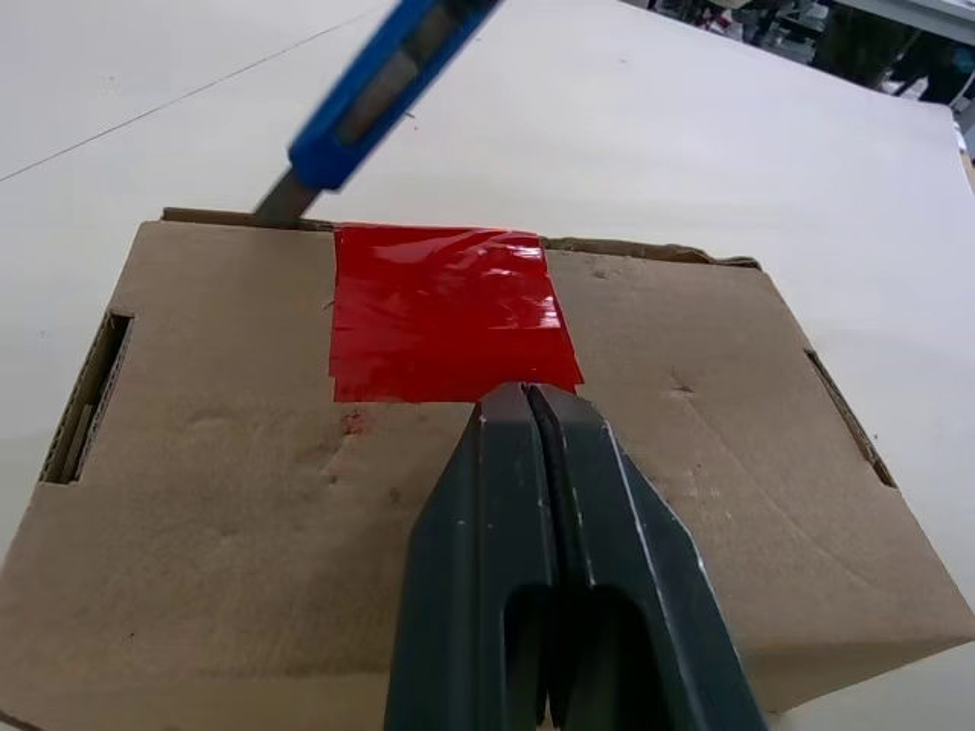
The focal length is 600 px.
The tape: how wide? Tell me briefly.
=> Somewhere near 45 millimeters.
